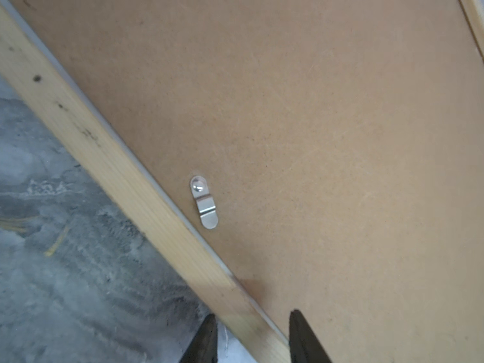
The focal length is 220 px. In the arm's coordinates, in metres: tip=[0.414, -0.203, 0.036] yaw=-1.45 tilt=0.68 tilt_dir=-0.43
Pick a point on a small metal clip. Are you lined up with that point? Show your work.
Small metal clip: pixel (204, 201)
Going straight down, the gripper lands at: (246, 320)
Gap right in the image ≈ -0.019 m
Gap up in the image ≈ 0.051 m
Image right, in the arm's axes = (cos(yaw), sin(yaw)) = (cos(-1.45), sin(-1.45)) = (0.121, -0.993)
Image up, in the arm's axes = (-sin(yaw), cos(yaw)) = (0.993, 0.121)
Move = gap right · image right + gap up · image up = -0.019 · (0.121, -0.993) + 0.051 · (0.993, 0.121) = (0.048, 0.025) m
Target = tip + move = (0.414, -0.203) + (0.048, 0.025) = (0.462, -0.178) m
Distance to move = √(0.048² + 0.025²) = 0.054 m
Lined up (within 0.02 m)? 0.054 ≥ 0.02, so no
